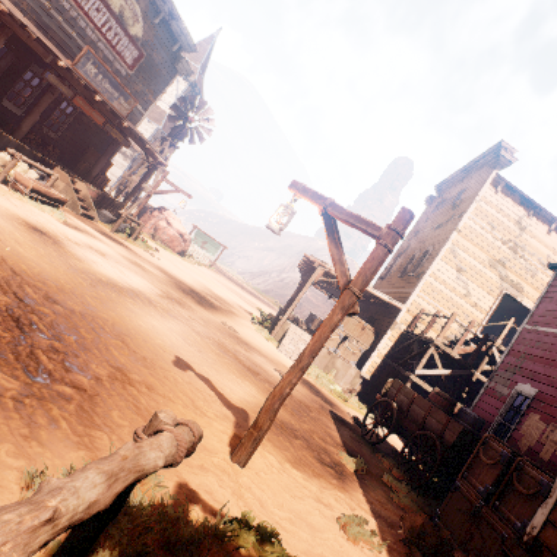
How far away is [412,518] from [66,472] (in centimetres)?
436

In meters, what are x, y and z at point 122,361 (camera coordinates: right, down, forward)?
(-1.85, 1.02, 6.08)

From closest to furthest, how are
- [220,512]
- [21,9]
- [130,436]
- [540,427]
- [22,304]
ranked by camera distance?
[220,512]
[130,436]
[22,304]
[540,427]
[21,9]

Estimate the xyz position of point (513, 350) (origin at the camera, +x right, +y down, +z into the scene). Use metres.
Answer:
(6.86, 2.09, 12.74)

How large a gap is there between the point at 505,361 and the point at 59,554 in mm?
12859

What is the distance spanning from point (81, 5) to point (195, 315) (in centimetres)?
1188

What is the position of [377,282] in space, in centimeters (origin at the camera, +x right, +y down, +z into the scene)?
(623, 28, 2811)

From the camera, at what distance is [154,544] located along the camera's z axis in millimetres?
3172

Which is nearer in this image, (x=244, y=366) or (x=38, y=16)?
(x=244, y=366)

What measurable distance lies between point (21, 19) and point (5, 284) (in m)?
10.3

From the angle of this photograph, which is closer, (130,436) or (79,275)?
(130,436)

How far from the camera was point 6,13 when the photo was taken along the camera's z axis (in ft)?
41.4

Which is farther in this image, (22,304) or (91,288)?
(91,288)

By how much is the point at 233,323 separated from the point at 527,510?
37.1 ft

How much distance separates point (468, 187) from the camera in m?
21.5

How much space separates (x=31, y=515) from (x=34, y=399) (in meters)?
2.93

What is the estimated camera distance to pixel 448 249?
61.9 ft

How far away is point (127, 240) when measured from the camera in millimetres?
19997

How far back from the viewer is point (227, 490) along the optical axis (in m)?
4.49

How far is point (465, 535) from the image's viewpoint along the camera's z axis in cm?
676

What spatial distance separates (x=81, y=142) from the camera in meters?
20.9

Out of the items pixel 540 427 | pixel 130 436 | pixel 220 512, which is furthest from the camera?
pixel 540 427

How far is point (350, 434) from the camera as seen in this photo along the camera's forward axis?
35.2 feet
